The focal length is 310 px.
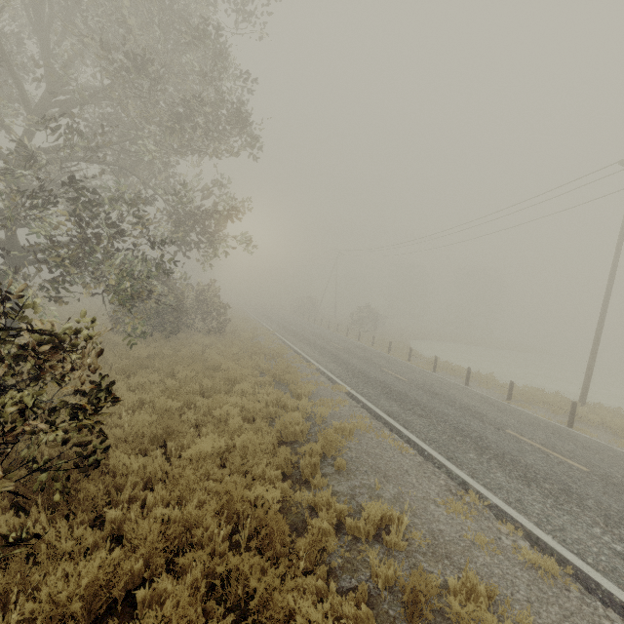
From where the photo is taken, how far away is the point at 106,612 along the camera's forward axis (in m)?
3.44

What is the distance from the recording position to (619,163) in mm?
14719

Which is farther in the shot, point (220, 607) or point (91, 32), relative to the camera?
point (91, 32)

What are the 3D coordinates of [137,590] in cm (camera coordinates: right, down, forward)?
(-208, 333, 373)

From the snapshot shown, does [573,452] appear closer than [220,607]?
No

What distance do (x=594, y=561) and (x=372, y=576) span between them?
143 inches

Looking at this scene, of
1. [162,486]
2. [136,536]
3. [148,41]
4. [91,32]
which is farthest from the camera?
[91,32]

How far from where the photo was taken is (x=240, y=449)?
6.74 meters

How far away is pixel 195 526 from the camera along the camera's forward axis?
459 cm

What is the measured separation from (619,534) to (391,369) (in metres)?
11.6

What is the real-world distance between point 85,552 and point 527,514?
7.20 metres

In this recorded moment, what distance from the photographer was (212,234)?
13555mm

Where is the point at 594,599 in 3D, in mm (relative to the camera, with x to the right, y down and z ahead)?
(3891, 3958, 4301)

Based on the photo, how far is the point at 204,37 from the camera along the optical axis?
9914mm

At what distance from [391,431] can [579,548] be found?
4.51m

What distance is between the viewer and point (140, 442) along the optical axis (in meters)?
6.61

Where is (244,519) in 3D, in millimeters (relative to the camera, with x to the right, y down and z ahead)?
(-1094, 3344, 5035)

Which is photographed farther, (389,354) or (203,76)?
(389,354)

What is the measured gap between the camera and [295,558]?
4.43 metres

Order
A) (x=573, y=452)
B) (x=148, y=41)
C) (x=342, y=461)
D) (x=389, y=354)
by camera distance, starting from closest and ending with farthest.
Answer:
(x=342, y=461) → (x=573, y=452) → (x=148, y=41) → (x=389, y=354)
